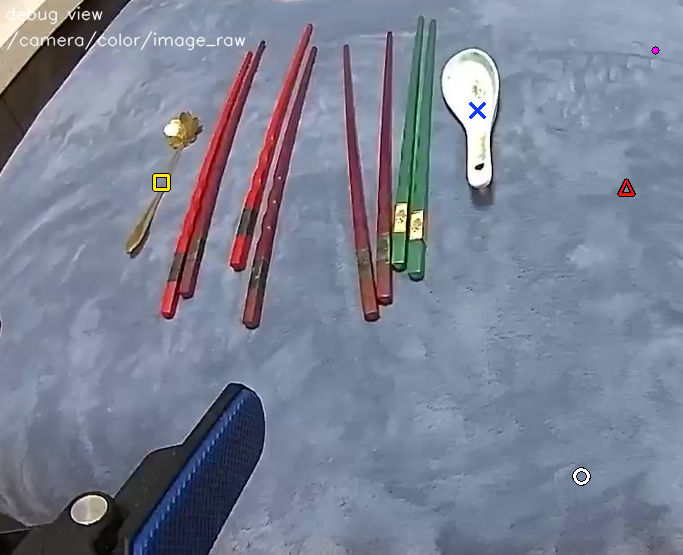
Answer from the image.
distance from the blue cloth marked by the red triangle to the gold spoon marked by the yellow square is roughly 29.7 centimetres
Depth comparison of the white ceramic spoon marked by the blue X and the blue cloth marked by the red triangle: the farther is the white ceramic spoon.
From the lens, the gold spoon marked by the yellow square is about 37.1 centimetres away.
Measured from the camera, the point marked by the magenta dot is 32.9 centimetres away.
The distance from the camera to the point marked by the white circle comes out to 20.0 centimetres.
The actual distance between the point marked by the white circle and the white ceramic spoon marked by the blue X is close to 22.1 centimetres.
